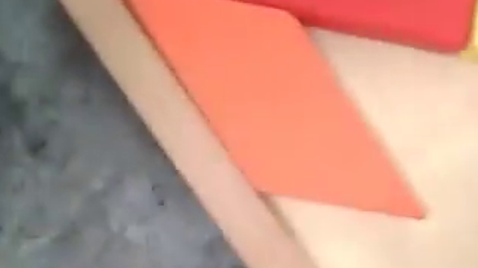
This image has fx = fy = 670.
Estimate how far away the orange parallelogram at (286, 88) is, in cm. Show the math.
Actual size ~ 2.6 cm
Edge pixels: (217, 135), (327, 61)
Size in the image = sqrt((327 - 217)**2 + (135 - 61)**2) = 133 px
Distance = focal length * actual size / size in the image = 670 * 2.6 / 133 = 13.1 cm
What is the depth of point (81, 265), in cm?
13.5
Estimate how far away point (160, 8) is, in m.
0.13
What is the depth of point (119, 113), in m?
0.14
